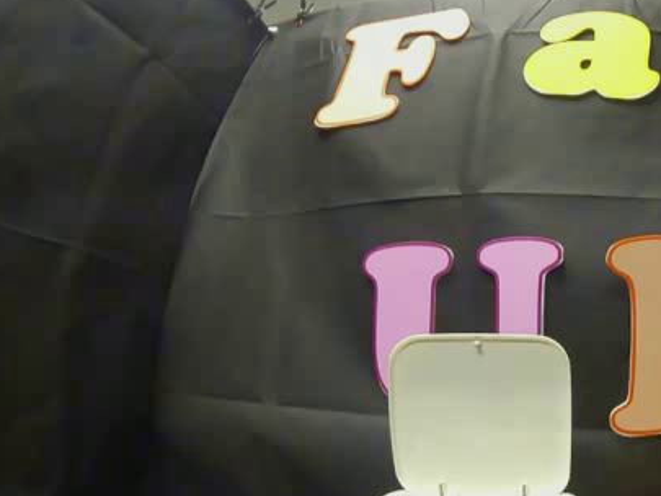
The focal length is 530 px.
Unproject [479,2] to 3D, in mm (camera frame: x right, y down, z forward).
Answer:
(227, -583, 940)

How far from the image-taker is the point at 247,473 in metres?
0.81

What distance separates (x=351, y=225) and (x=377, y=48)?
44.7 centimetres

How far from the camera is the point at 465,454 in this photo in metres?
0.46

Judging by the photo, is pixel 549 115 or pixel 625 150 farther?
pixel 549 115

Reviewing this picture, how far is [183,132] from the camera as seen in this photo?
99.8 cm

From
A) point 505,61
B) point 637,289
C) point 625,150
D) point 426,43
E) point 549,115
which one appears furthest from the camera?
point 426,43

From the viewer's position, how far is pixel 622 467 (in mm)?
536

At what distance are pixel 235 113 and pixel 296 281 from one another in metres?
0.49

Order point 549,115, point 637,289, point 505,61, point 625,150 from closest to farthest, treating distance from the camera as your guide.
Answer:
point 637,289 → point 625,150 → point 549,115 → point 505,61

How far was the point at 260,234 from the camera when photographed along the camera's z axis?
944 mm

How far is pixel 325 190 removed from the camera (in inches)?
35.81

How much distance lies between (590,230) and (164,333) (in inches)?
30.28

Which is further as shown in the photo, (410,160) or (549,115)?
(410,160)

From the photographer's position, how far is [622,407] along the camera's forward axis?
0.55m

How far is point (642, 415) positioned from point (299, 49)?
108.5 cm

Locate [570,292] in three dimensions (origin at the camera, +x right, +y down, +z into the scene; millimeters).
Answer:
(318, 65, 629)

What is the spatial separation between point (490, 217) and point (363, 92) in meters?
0.41

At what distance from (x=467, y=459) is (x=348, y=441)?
1.046 ft

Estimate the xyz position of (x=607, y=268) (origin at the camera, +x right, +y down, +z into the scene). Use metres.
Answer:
(0.362, 0.024, 0.606)

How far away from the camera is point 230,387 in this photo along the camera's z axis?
0.86 meters

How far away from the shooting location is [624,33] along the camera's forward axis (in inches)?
28.93
